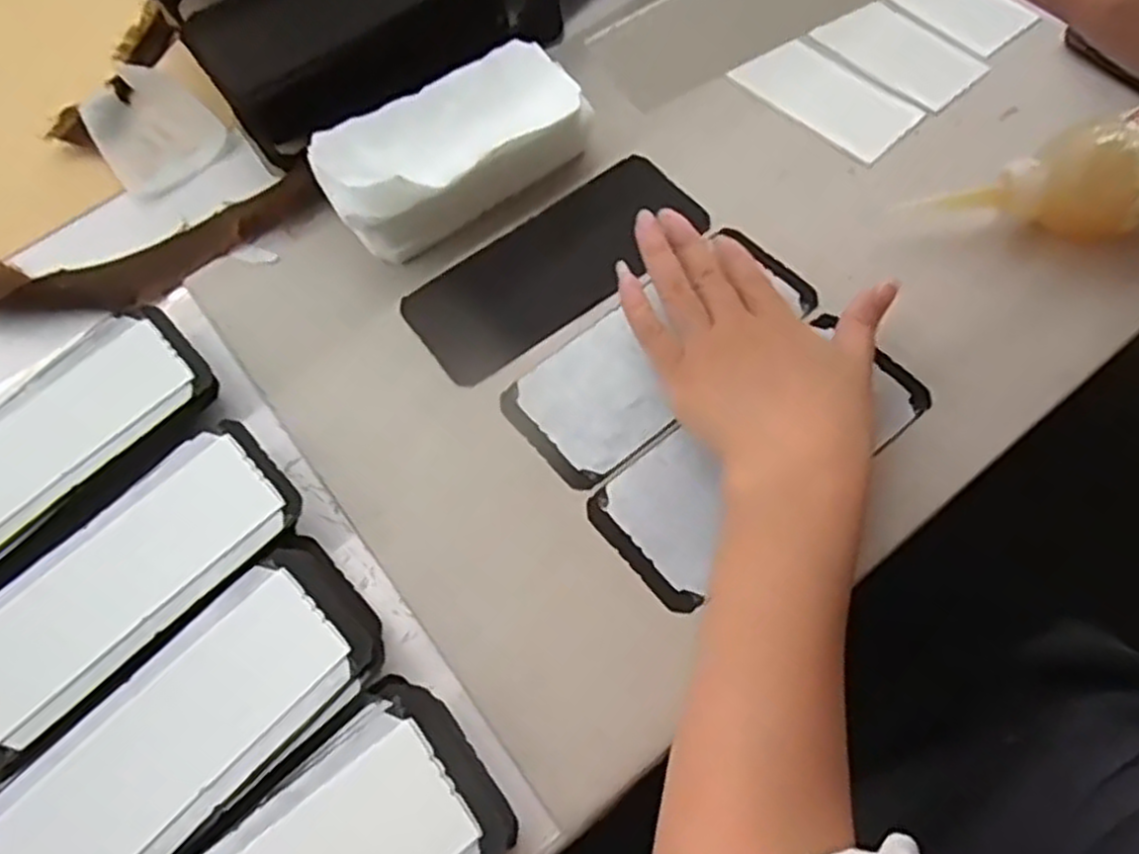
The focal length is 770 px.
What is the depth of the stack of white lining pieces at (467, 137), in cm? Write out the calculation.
Edges: (334, 211), (581, 87)
True span: about 15.8 cm
Apparent span = sqrt((581 - 334)^2 + (211 - 87)^2) = 276 px
Depth = focal length * true span / apparent span = 770 * 15.8 / 276 = 44.1 cm
